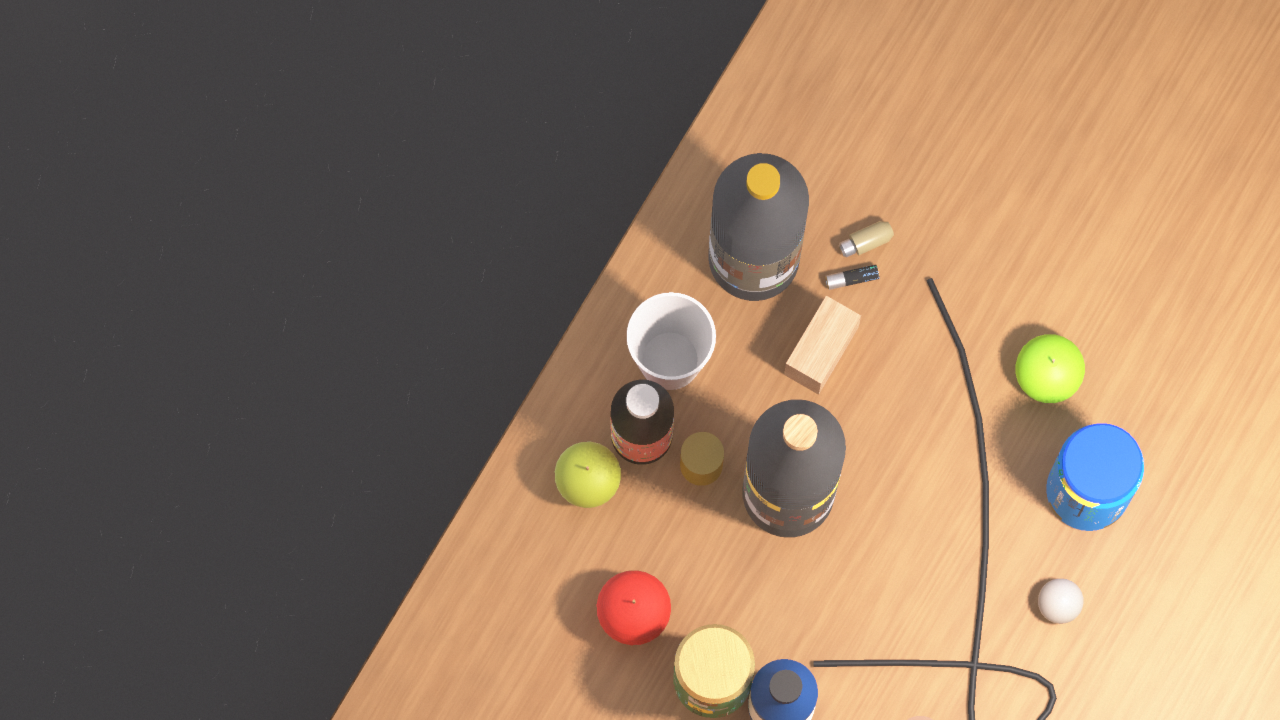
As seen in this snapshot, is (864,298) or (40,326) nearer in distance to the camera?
(864,298)

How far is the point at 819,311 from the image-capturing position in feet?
15.317

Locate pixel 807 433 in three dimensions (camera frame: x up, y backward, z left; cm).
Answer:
(-6.5, -438.4, -14.9)

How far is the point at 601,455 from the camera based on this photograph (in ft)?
15.230

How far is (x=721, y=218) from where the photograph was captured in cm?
449.8

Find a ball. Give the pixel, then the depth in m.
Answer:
[1060, 601], 4.626 m

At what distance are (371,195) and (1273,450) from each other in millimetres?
1238

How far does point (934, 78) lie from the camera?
4772 mm

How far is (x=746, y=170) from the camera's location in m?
4.472

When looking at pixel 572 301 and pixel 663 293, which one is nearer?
pixel 663 293

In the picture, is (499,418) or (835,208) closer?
(835,208)

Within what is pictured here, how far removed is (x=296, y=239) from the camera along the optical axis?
5.493m

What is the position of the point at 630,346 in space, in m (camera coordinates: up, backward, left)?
(0.013, -4.603, 0.009)

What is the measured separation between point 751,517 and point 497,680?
0.937ft

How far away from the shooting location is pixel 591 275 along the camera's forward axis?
5.486m

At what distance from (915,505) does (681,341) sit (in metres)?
0.273

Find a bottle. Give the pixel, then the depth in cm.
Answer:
(757, 226), 447.7 cm

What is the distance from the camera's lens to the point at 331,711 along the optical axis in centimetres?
538.7

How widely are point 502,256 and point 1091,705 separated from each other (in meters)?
1.111
